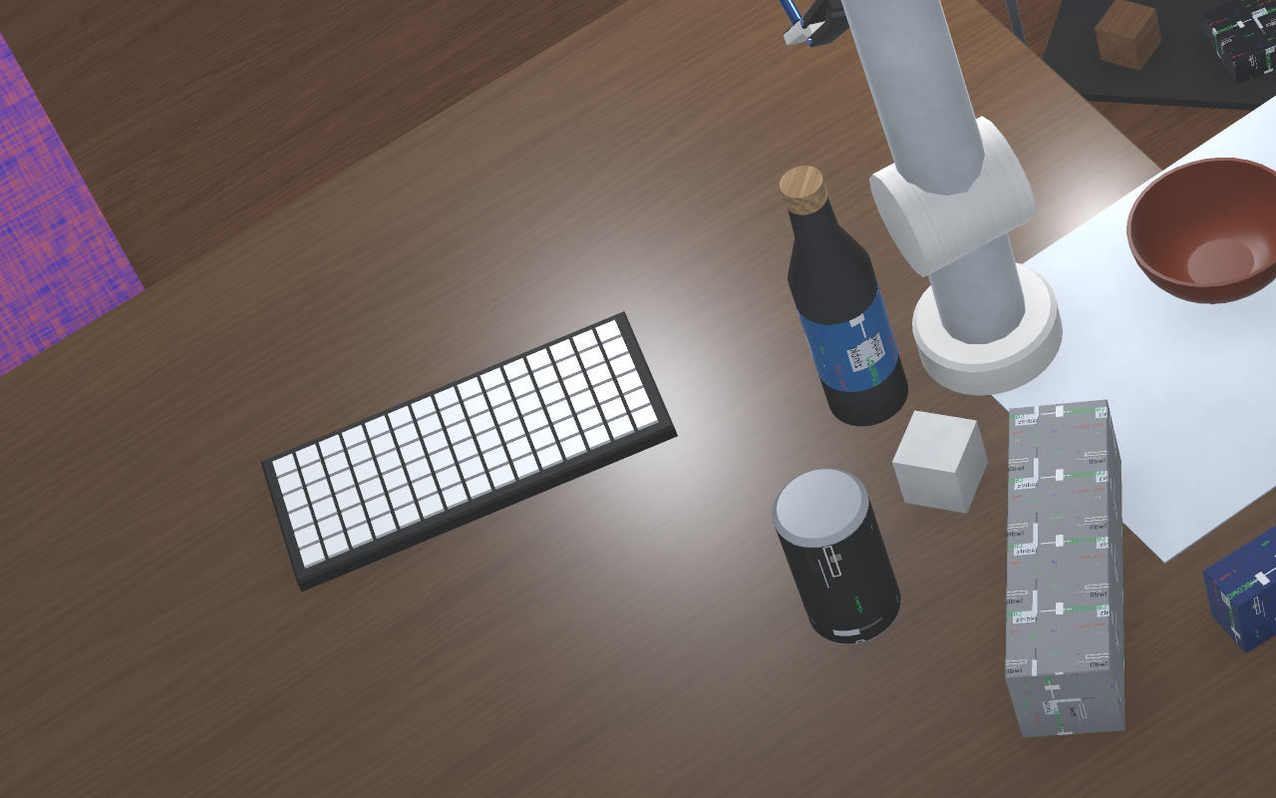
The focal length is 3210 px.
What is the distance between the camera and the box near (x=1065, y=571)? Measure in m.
2.12
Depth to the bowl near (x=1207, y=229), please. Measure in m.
2.37
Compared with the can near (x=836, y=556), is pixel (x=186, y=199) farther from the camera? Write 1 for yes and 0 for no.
1
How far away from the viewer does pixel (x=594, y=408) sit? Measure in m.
2.40
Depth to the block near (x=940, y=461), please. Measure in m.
2.24
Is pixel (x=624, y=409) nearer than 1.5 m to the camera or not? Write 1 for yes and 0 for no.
0
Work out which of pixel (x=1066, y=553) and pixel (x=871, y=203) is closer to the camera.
pixel (x=1066, y=553)
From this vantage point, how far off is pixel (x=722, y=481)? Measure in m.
2.34
